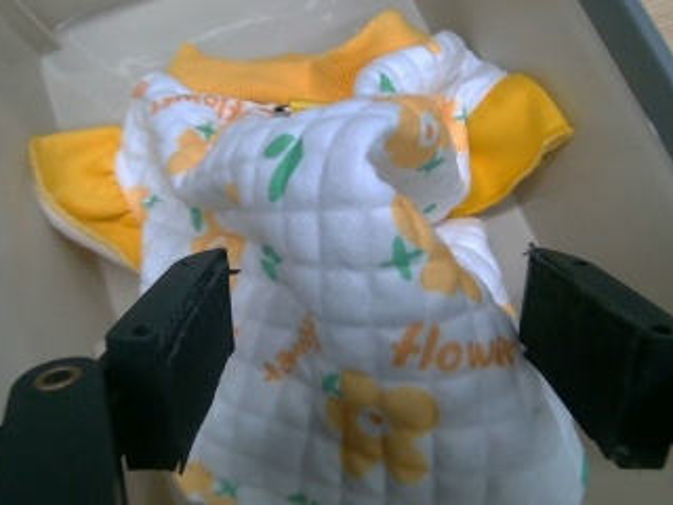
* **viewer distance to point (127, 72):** 20.8 centimetres
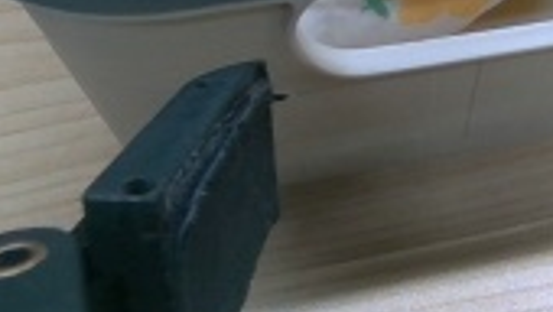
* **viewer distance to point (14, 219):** 18.2 centimetres
